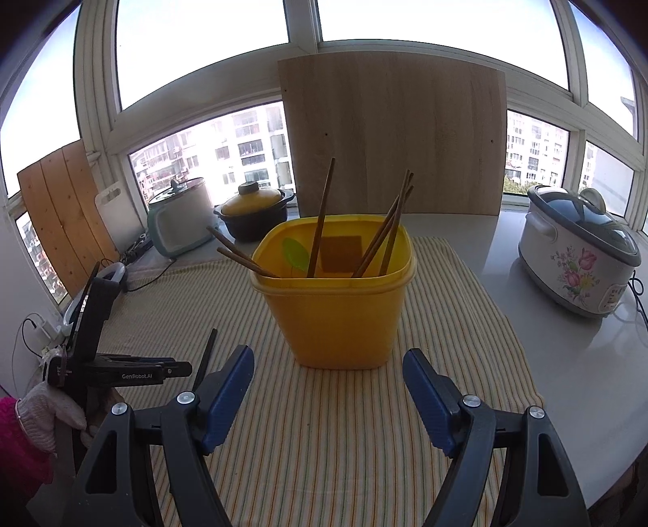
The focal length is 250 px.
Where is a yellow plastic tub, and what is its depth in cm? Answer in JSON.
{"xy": [336, 321], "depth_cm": 20.8}
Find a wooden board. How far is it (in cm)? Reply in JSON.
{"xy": [385, 112], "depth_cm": 45.1}
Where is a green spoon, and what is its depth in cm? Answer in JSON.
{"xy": [295, 253], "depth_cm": 27.7}
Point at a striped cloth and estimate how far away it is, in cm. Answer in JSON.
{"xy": [320, 447], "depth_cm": 20.7}
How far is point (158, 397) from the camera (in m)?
0.254
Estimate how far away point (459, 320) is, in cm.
30.6
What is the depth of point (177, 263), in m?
0.522
